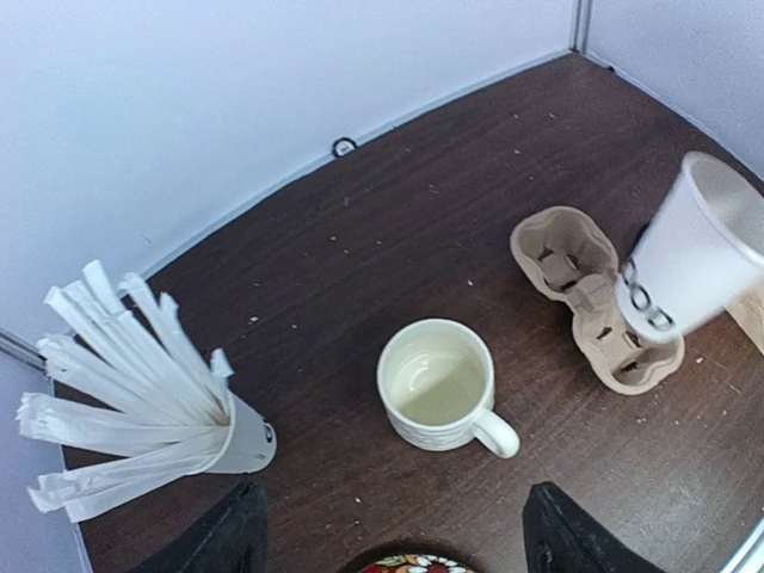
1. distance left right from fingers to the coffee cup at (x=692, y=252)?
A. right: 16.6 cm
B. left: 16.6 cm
A
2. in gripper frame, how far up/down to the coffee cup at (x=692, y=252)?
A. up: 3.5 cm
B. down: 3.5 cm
A
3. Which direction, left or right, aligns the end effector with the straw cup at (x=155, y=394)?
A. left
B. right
A
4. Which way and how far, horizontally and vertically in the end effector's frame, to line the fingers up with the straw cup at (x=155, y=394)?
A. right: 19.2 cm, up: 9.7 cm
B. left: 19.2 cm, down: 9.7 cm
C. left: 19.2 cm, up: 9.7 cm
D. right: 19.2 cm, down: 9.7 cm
B
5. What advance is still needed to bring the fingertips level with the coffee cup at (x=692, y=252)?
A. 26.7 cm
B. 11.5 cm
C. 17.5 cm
B
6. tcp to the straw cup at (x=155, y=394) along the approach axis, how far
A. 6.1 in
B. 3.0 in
A
